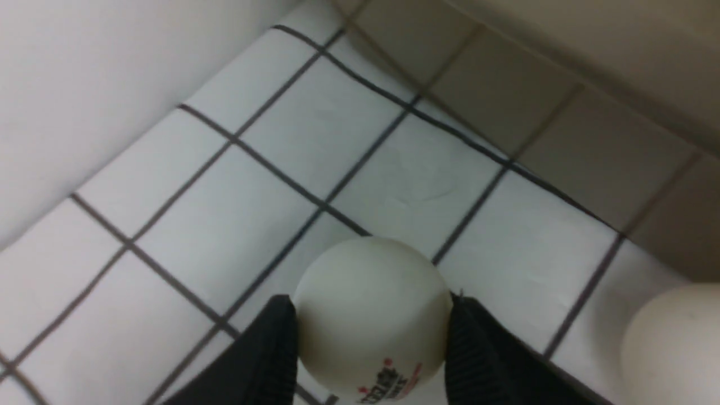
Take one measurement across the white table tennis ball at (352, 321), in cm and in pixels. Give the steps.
Actual size ~ 3.4 cm
Edge pixels: (299, 327), (449, 311)
Size in the image = sqrt((449 - 299)**2 + (327 - 311)**2) = 151 px
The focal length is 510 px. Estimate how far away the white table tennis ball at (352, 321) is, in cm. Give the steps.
Depth = focal length * actual size / size in the image = 510 * 3.4 / 151 = 11.5 cm
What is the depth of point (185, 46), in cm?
18.0
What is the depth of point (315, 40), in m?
0.192
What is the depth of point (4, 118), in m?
0.147
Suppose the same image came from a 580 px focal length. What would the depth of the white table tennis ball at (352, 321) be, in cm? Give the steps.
Depth = focal length * actual size / size in the image = 580 * 3.4 / 151 = 13.1 cm
